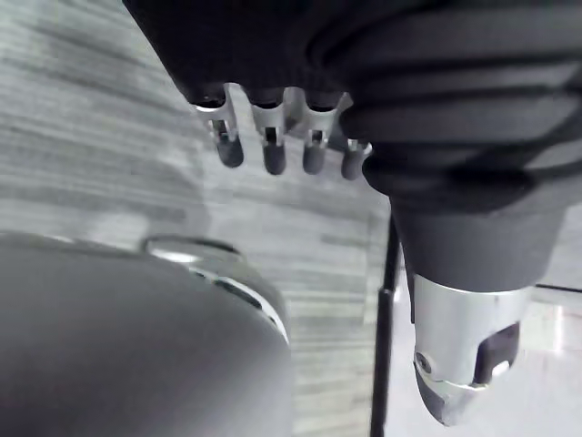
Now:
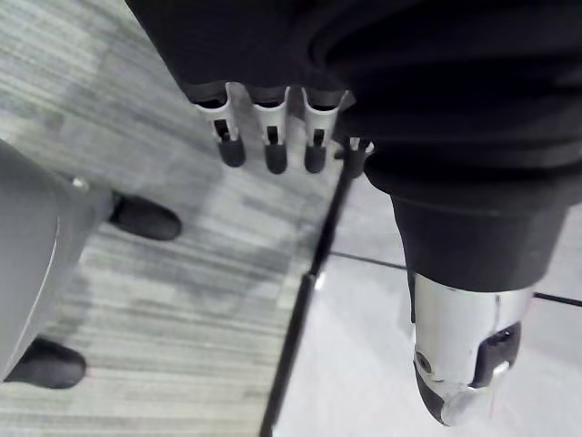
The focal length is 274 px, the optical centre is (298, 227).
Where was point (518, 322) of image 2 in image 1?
on the gripper
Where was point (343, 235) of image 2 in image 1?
hidden
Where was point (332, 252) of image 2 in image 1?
[401, 267]
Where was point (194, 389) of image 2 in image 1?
[314, 404]
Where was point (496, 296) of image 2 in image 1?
on the gripper
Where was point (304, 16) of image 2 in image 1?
on the gripper
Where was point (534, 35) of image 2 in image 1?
on the gripper
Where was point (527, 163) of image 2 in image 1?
on the gripper
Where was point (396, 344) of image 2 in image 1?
hidden
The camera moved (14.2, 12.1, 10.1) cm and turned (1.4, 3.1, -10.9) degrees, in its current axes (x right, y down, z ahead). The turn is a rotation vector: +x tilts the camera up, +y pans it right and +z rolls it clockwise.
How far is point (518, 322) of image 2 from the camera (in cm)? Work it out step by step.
In image 1: it moves with the camera, so can't triangulate
Estimated depth ≈ 7.2 cm
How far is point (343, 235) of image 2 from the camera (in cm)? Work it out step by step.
In image 1: hidden, so can't triangulate
Estimated depth ≈ 68.5 cm
